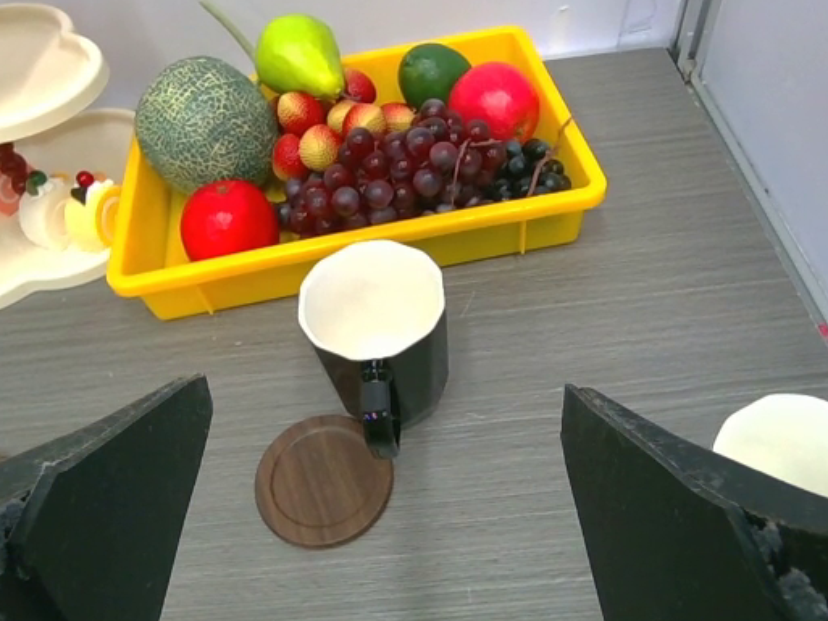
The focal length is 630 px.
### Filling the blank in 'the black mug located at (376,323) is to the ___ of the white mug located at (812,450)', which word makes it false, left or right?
right

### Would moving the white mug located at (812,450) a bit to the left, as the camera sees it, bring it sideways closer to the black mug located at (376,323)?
yes

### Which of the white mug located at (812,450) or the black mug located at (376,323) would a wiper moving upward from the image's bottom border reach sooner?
the white mug

